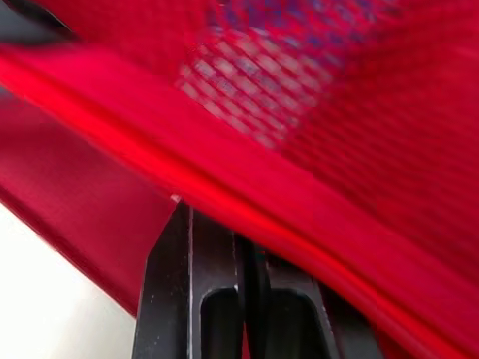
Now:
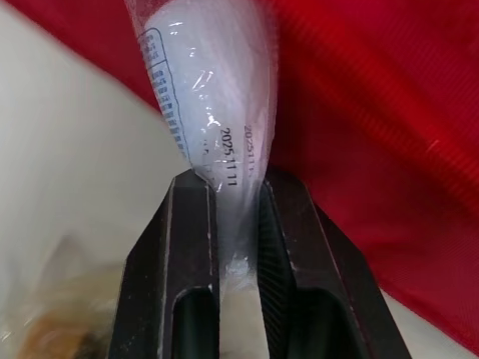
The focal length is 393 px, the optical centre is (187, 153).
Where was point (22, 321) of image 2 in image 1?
out of view
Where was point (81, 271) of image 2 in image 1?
out of view
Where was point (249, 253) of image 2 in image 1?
moved
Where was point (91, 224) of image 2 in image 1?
out of view
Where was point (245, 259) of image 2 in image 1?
moved
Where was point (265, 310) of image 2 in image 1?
on the gripper
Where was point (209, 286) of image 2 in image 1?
on the gripper
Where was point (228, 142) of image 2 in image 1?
out of view
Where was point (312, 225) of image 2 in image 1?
on the gripper
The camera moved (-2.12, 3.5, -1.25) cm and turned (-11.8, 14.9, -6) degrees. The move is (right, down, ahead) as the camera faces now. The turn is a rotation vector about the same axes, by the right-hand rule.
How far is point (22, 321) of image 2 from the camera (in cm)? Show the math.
In image 1: out of view, so can't triangulate
Depth: about 12.5 cm
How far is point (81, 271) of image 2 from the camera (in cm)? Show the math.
In image 1: out of view, so can't triangulate
Depth: about 12.2 cm
